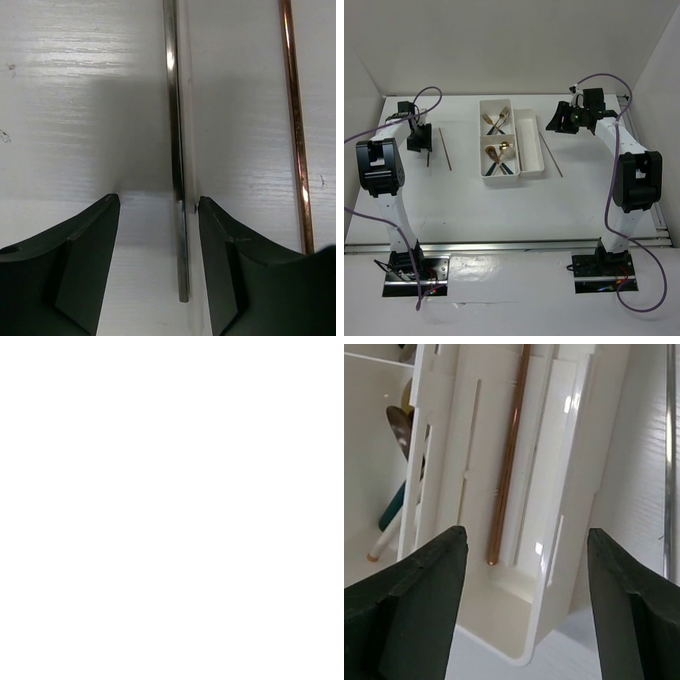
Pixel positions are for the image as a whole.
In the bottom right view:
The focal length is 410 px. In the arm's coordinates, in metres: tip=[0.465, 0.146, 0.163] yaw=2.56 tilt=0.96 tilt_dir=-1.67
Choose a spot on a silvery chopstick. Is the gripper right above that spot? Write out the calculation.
Silvery chopstick: at (671, 444)
Where the gripper would land: (654, 501)
Gap right in the image ~ 0.010 m
Gap up in the image ~ 0.037 m
Image right, in the arm's axes = (cos(yaw), sin(yaw)) = (cos(2.56), sin(2.56)) = (-0.836, 0.549)
Image up, in the arm's axes = (-sin(yaw), cos(yaw)) = (-0.549, -0.836)
Move = gap right * image right + gap up * image up = 0.010 * (-0.836, 0.549) + 0.037 * (-0.549, -0.836) = (-0.029, -0.025) m
New position = tip + move = (0.465, 0.146) + (-0.029, -0.025) = (0.436, 0.121) m
Distance to move = sqrt((-0.029)**2 + (-0.025)**2) = 0.038 m
Lined up (within 0.02 m)? 0.038 >= 0.02, so no
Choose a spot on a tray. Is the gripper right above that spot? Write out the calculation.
Tray: at (574, 444)
Where the gripper would land: (654, 501)
Gap right in the image ~ -0.026 m
Gap up in the image ~ 0.037 m
Image right, in the arm's axes = (cos(yaw), sin(yaw)) = (cos(2.56), sin(2.56)) = (-0.836, 0.549)
Image up, in the arm's axes = (-sin(yaw), cos(yaw)) = (-0.549, -0.836)
Move = gap right * image right + gap up * image up = -0.026 * (-0.836, 0.549) + 0.037 * (-0.549, -0.836) = (0.001, -0.045) m
New position = tip + move = (0.465, 0.146) + (0.001, -0.045) = (0.466, 0.101) m
Distance to move = sqrt(0.001**2 + (-0.045)**2) = 0.045 m
Lined up (within 0.02 m)? 0.045 >= 0.02, so no
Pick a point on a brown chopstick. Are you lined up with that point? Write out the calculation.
Brown chopstick: at (514, 422)
Where the gripper would land: (654, 501)
Gap right in the image ~ -0.105 m
Gap up in the image ~ 0.056 m
Image right, in the arm's axes = (cos(yaw), sin(yaw)) = (cos(2.56), sin(2.56)) = (-0.836, 0.549)
Image up, in the arm's axes = (-sin(yaw), cos(yaw)) = (-0.549, -0.836)
Move = gap right * image right + gap up * image up = -0.105 * (-0.836, 0.549) + 0.056 * (-0.549, -0.836) = (0.057, -0.104) m
New position = tip + move = (0.465, 0.146) + (0.057, -0.104) = (0.522, 0.042) m
Distance to move = sqrt(0.057**2 + (-0.104)**2) = 0.119 m
Lined up (within 0.02 m)? 0.119 >= 0.02, so no
